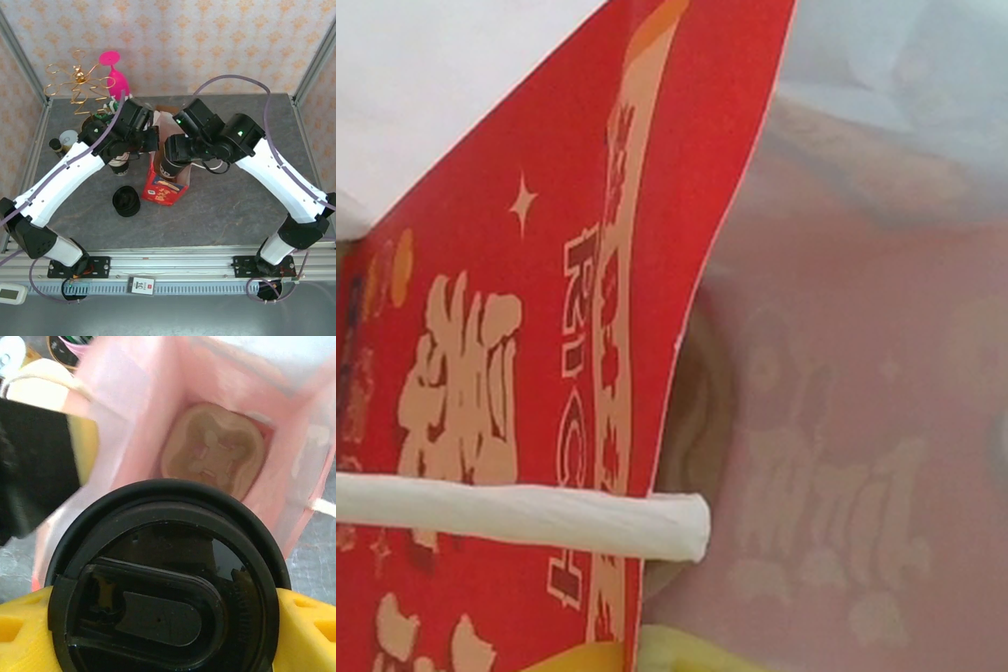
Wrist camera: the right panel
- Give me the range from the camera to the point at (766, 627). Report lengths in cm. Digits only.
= 24.6
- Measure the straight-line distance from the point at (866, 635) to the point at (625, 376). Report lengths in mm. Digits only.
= 159
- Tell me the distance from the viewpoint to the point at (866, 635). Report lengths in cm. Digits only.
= 21.9
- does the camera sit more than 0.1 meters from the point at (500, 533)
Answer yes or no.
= no
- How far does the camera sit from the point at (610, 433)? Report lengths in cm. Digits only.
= 9.1
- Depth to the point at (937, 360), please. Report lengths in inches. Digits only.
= 8.4
